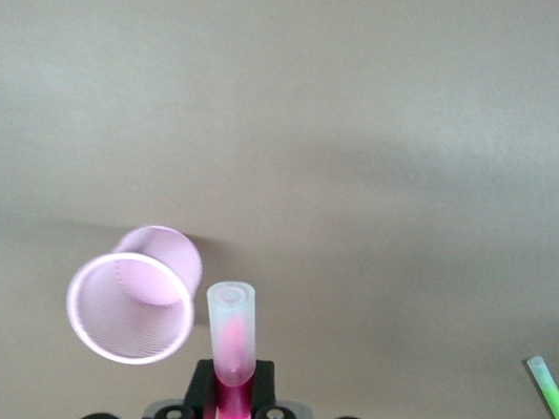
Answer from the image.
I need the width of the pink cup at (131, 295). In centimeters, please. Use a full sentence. The pink cup at (131, 295) has a width of 8.6cm.
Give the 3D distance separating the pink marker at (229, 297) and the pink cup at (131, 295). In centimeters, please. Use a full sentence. Between the pink marker at (229, 297) and the pink cup at (131, 295), the distance is 27.8cm.
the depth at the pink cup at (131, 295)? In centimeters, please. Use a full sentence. The camera sees the pink cup at (131, 295) at a depth of 38.8cm.
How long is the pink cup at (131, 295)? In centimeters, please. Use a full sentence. At full length, the pink cup at (131, 295) measures close to 12.2cm.
